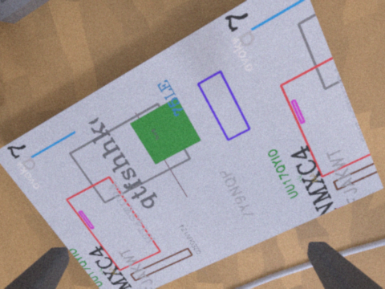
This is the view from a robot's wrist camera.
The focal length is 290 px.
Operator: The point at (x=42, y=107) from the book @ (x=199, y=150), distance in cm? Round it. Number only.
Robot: 12
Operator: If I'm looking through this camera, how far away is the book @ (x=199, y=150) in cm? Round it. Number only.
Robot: 19
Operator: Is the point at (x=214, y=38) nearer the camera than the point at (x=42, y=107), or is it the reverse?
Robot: point at (x=214, y=38)
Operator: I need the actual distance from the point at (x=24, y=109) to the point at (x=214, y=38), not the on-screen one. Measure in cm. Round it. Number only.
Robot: 14
